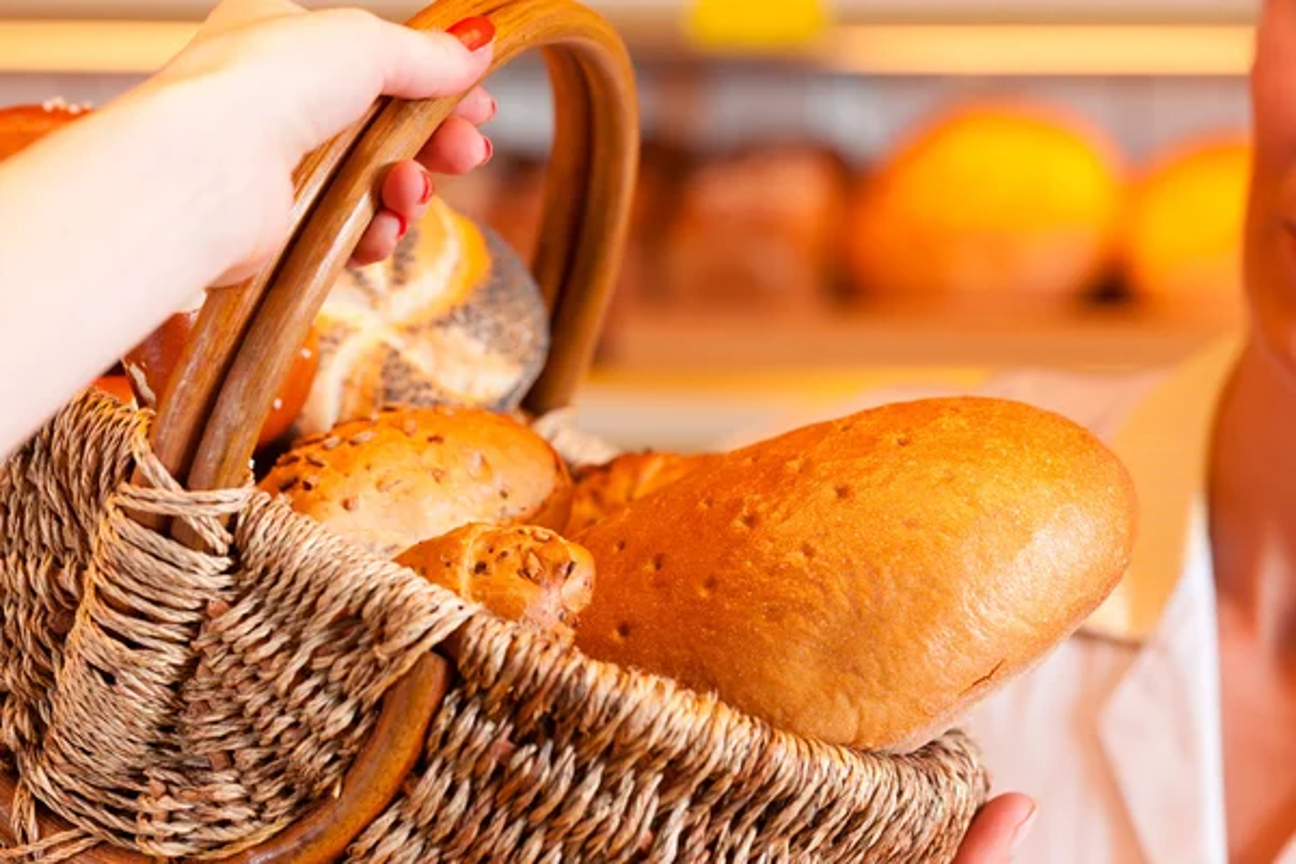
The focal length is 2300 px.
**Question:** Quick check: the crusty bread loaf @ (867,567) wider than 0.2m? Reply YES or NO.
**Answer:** NO

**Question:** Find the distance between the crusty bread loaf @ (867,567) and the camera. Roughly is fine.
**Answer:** about 0.81m

